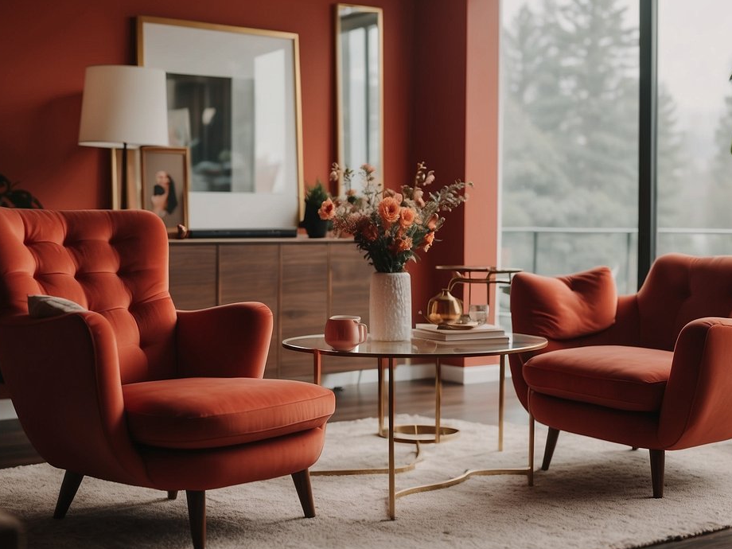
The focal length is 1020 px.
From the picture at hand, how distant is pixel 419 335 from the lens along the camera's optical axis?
353 cm

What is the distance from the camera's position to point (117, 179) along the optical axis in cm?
526

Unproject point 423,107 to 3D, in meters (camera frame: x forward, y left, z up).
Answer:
(6.35, -0.36, 1.04)

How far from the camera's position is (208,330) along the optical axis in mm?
3377

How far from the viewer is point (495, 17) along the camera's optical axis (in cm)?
616

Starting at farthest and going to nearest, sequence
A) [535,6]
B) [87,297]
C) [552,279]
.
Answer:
1. [535,6]
2. [552,279]
3. [87,297]

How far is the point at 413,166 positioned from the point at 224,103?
137 cm

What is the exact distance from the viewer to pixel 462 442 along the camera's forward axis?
422cm

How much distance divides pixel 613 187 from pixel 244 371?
1166cm

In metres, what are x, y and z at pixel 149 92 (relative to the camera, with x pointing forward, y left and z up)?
(4.82, 1.02, 0.85)

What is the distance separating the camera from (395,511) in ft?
10.5

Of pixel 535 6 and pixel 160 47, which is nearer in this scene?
pixel 160 47

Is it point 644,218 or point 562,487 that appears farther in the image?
point 644,218

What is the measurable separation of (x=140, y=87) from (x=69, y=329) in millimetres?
2269

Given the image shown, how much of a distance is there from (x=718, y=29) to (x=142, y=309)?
272 inches

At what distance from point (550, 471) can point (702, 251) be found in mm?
3334

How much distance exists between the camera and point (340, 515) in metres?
3.14

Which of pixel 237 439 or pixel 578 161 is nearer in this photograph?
pixel 237 439

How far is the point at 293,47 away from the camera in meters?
5.87

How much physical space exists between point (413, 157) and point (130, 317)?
3.35m

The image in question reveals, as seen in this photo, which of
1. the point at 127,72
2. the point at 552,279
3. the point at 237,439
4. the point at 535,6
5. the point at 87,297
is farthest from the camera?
the point at 535,6

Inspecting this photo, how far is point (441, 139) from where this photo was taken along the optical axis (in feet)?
20.4

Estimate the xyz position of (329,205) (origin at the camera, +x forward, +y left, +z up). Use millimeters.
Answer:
(3403, 120, 229)
